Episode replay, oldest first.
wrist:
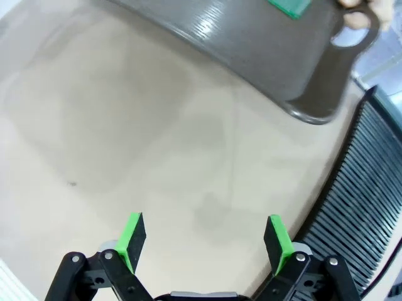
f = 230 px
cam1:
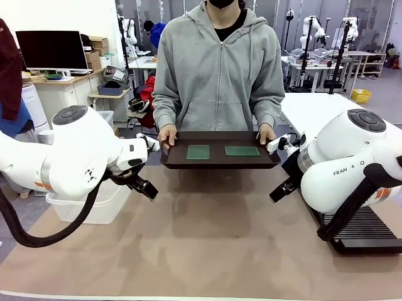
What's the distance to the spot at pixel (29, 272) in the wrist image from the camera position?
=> The camera depth at the spot at pixel (29, 272) in the wrist image is 21.9cm.
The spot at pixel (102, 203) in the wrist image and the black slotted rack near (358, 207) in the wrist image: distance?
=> The distance separating the spot at pixel (102, 203) in the wrist image and the black slotted rack near (358, 207) in the wrist image is roughly 35.5cm.
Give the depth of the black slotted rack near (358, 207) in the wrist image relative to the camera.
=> Relative to the camera, the black slotted rack near (358, 207) in the wrist image sits at a depth of 27.4cm.
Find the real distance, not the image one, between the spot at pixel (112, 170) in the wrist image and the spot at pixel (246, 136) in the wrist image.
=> The estimated distance from the spot at pixel (246, 136) in the wrist image to the spot at pixel (112, 170) in the wrist image is 17.4cm.
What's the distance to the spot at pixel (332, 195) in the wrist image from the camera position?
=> The distance from the camera to the spot at pixel (332, 195) in the wrist image is 26.9cm.
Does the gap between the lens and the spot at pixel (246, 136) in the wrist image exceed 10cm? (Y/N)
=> Y.
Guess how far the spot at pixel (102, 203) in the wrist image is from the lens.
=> By my estimate, the spot at pixel (102, 203) in the wrist image is 25.1cm from the camera.
